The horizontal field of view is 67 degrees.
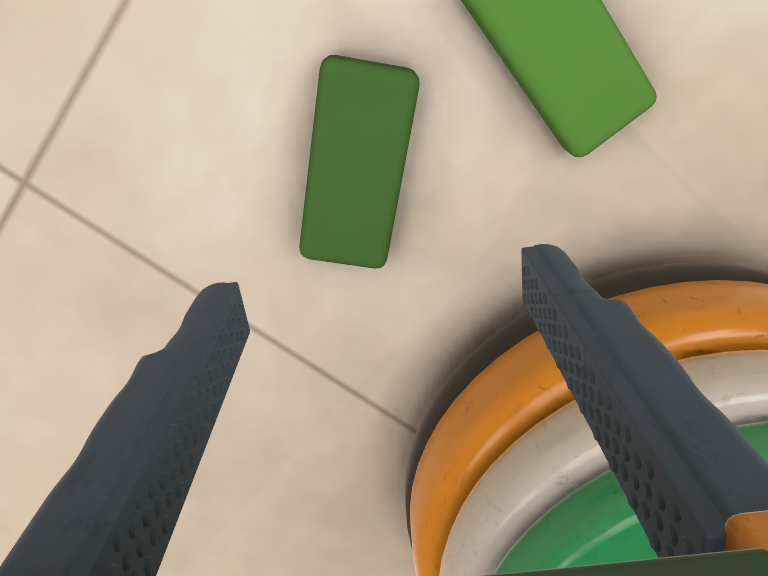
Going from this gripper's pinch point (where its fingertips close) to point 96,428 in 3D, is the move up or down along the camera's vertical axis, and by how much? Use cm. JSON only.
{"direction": "down", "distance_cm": 2.6}

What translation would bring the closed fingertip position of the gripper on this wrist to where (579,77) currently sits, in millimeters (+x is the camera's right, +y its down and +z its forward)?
(125, -135, 201)

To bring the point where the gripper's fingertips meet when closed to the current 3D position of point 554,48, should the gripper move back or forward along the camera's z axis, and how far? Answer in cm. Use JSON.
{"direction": "forward", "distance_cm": 19.4}

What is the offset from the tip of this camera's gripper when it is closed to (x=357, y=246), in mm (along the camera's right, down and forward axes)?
(-18, -30, 247)

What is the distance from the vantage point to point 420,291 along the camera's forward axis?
468 millimetres

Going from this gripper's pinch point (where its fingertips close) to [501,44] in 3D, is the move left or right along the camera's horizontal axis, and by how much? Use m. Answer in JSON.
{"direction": "right", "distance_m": 0.074}

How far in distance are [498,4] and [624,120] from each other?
113mm

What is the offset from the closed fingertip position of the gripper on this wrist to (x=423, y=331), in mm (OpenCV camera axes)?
(33, 36, 316)

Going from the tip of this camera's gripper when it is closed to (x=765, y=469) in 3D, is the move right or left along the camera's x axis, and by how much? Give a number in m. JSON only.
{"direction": "right", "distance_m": 0.053}

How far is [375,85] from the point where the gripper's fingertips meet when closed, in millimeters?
238

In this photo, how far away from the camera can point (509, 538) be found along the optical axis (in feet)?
1.199

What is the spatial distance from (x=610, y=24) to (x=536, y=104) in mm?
62

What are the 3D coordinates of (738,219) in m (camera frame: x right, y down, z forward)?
(0.274, -0.053, 0.449)

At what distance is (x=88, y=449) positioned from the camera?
0.103 m

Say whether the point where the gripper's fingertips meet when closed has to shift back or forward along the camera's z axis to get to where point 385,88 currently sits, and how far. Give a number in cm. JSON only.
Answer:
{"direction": "forward", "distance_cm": 20.1}

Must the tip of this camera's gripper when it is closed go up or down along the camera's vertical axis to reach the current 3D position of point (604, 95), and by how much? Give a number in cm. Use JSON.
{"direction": "up", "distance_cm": 12.5}

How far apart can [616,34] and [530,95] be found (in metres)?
0.061

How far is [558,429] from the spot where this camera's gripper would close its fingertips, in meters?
0.236

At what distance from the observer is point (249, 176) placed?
42.4 cm

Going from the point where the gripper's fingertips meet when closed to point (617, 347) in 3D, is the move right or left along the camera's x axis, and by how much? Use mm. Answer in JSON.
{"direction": "right", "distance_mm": 45}
